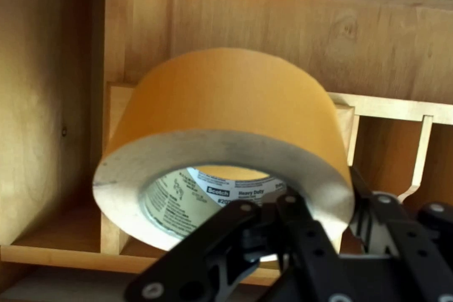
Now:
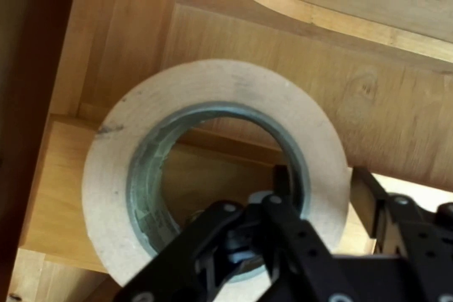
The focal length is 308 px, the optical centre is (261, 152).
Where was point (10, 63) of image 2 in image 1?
[59, 51]
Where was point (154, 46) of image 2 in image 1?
[164, 20]
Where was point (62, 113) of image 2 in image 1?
[114, 81]
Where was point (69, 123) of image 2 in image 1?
[121, 87]
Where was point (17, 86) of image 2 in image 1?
[66, 69]
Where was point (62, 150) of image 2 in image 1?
[121, 106]
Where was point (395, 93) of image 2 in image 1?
[374, 29]
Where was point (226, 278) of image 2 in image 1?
on the gripper
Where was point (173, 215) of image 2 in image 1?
hidden
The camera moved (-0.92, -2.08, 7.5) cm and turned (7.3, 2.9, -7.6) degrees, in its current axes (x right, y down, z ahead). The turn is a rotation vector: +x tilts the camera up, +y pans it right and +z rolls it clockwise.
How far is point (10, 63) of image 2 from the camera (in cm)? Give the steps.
Match in image 1: (59, 51)
Lens distortion: small
With the camera's turn undone = (59, 51) rotated by (-7.3, -2.9, 7.6) degrees = (57, 64)
Disparity in x = 57 − 10 = 47 px
Pixels from centre = 57 − 261 = -204 px
Depth = (focal length × move right − pixels from centre × move ahead) ÷ disparity = (308 × (-0.92) − (-204) × 7.5) ÷ 47 = (-283.36 − (-1530)) ÷ 47 = 1246.64 ÷ 47 = 26.5 cm
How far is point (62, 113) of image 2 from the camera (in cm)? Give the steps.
Match in image 1: (114, 81)
Lens distortion: small
With the camera's turn undone = (114, 81) rotated by (-7.3, -2.9, 7.6) degrees = (107, 100)
Disparity in x = 107 − 62 = 45 px
Pixels from centre = 107 − 261 = -154 px
Depth = (focal length × move right − pixels from centre × move ahead) ÷ disparity = (308 × (-0.92) − (-154) × 7.5) ÷ 45 = (-283.36 − (-1155)) ÷ 45 = 871.64 ÷ 45 = 19.4 cm
